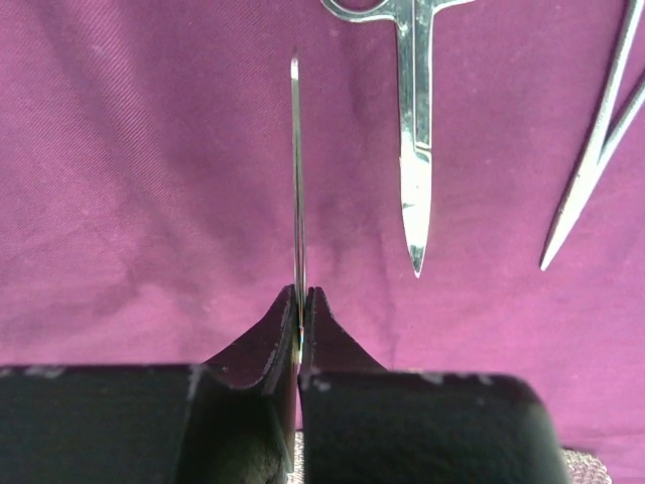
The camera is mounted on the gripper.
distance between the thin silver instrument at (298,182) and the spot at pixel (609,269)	153 mm
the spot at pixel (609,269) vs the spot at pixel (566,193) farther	the spot at pixel (609,269)
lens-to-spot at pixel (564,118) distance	128 mm
